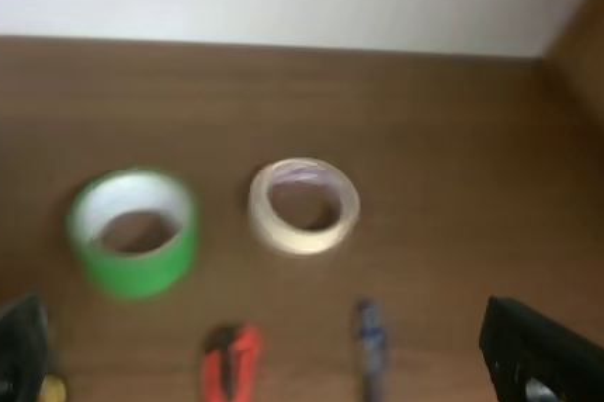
Operator: Were the wrist camera rolled upside down about its lens axis, would the green tape roll show up to the left or right of the red box cutter?
(A) left (B) right
Robot: B
Operator: Nudging the green tape roll so it sits nearer the image's vertical centre line means moving it which way, right or left?
(A) right (B) left
Robot: A
